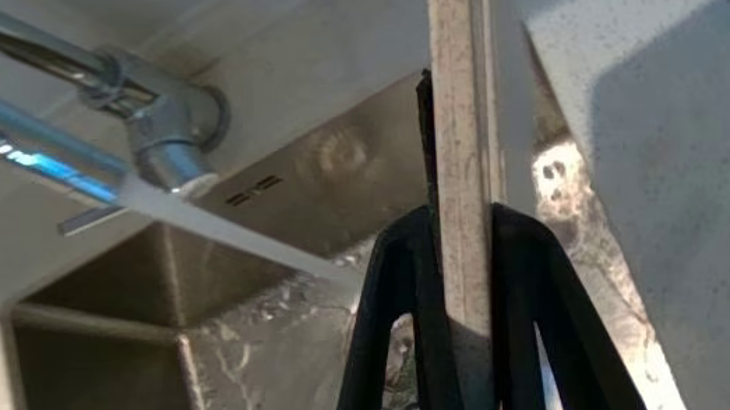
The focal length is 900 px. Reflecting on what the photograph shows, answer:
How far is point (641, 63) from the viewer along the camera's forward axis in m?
0.561

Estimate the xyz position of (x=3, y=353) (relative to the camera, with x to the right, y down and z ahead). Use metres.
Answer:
(-0.326, 0.134, 0.800)

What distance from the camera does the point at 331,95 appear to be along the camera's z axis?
68.9 centimetres

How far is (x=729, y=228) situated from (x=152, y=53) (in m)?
0.448

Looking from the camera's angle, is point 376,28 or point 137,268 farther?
point 137,268

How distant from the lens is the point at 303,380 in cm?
90.2

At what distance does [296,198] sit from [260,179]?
0.165 feet

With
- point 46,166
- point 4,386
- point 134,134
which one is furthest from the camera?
point 4,386

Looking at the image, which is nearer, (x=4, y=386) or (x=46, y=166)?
(x=46, y=166)

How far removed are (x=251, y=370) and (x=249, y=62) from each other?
0.355 m

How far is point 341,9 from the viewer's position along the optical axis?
2.299 feet

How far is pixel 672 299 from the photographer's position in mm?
510

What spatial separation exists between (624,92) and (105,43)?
1.281ft

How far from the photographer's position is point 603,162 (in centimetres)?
55.6

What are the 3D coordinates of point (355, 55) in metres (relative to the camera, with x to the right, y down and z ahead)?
(-0.009, -0.112, 0.685)

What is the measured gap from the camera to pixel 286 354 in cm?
92.0

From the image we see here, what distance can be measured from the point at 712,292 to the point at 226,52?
42.4 cm

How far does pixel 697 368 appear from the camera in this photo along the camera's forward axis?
493 mm

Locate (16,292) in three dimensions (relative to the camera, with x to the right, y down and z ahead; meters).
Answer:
(-0.318, 0.080, 0.813)

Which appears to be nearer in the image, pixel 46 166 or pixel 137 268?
pixel 46 166

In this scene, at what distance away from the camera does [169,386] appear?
0.920m

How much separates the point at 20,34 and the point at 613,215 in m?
0.390

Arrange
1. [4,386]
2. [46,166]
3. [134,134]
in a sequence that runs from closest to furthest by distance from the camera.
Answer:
1. [46,166]
2. [134,134]
3. [4,386]
